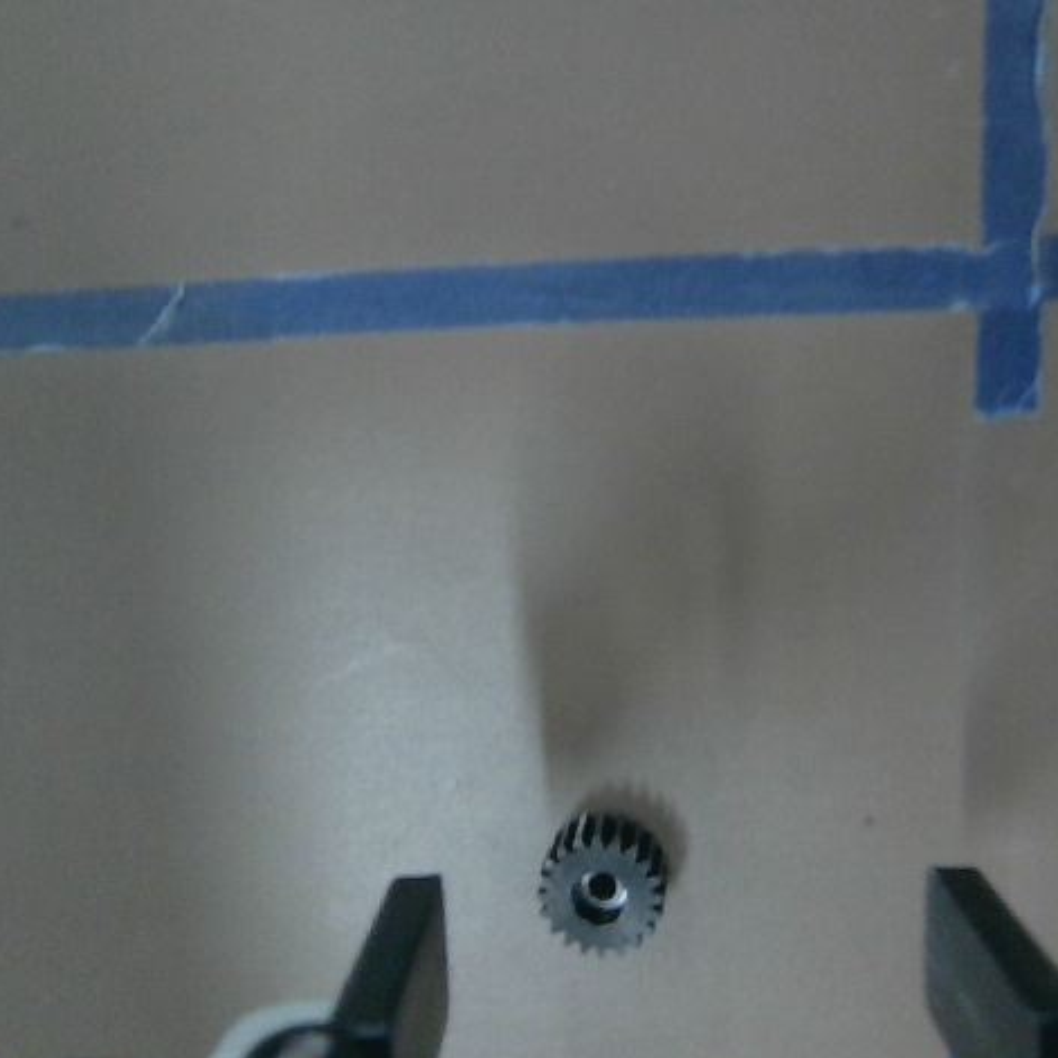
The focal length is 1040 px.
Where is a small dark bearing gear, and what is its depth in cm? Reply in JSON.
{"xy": [603, 874], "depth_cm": 18.1}
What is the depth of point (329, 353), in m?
0.17
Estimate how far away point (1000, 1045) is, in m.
0.10
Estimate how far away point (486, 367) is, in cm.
17.3
